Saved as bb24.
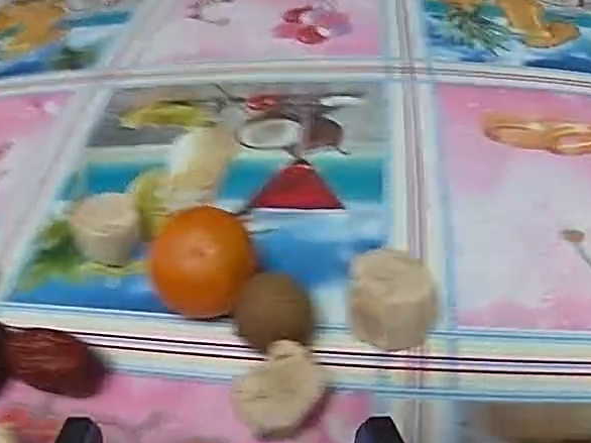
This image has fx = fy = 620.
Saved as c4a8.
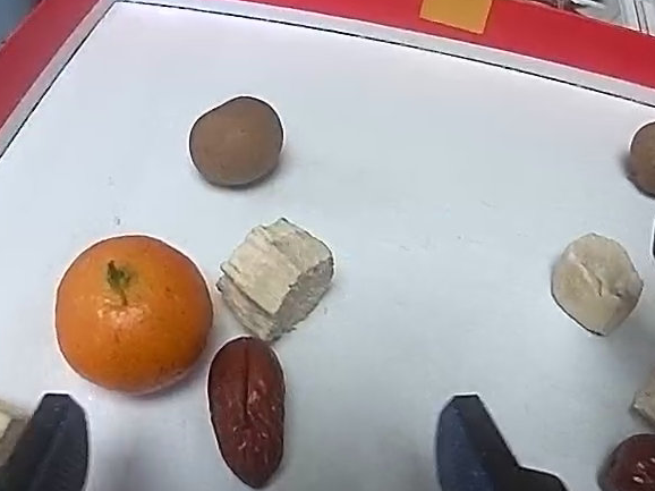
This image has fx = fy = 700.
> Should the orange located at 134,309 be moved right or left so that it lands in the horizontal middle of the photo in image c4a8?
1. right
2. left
1
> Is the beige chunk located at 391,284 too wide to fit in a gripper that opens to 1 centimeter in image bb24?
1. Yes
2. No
1
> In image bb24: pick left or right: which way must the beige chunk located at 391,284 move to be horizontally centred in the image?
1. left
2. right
1
